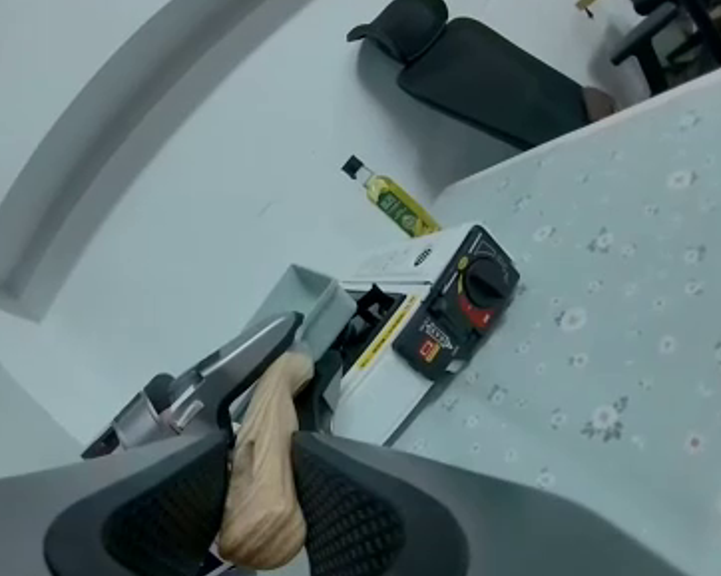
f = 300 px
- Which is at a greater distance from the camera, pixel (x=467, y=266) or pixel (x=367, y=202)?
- Pixel (x=367, y=202)
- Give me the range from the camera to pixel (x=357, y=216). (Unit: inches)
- 27.1 inches
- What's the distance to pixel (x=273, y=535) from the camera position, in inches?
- 3.2 inches
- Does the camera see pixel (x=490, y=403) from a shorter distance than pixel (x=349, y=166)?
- Yes
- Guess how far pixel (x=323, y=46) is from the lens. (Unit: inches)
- 25.5 inches
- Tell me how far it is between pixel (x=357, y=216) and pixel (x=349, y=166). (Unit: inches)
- 7.5 inches
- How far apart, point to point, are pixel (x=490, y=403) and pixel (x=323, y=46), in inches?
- 32.4 inches
